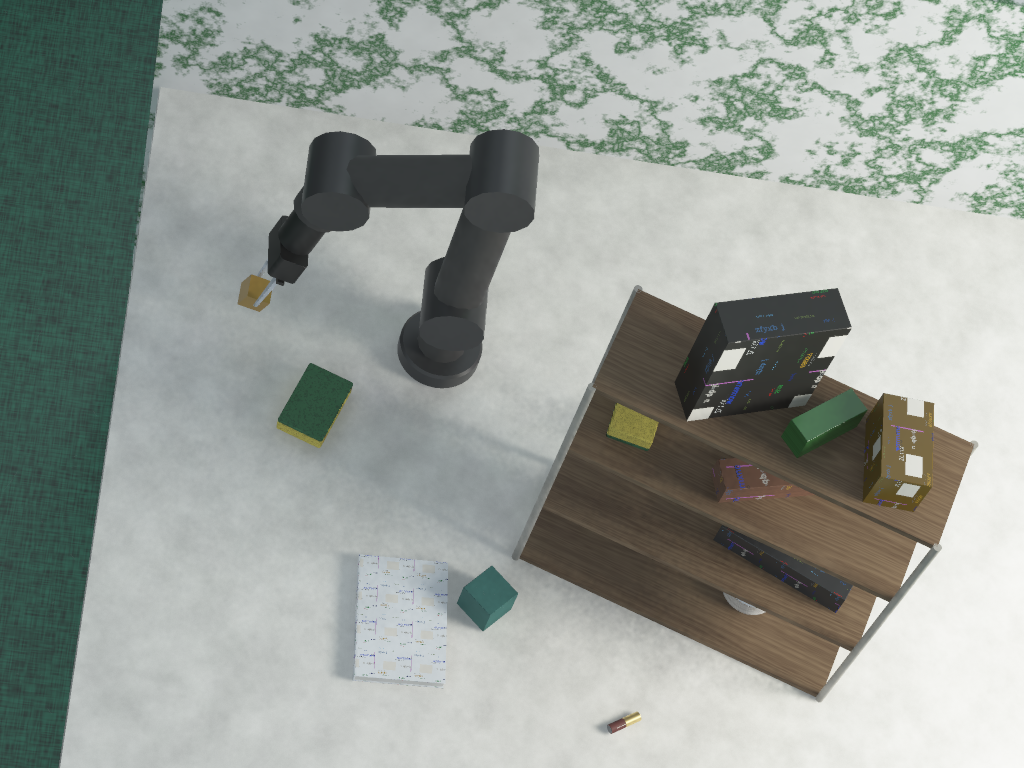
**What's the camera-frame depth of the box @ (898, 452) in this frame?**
3.14 m.

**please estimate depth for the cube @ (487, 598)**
3.51 m.

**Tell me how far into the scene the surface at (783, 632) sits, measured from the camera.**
3.63 m.

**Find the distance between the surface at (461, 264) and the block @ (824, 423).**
0.61 m.

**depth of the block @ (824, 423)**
3.17 m.

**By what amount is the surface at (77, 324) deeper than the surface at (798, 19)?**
0.95 m.

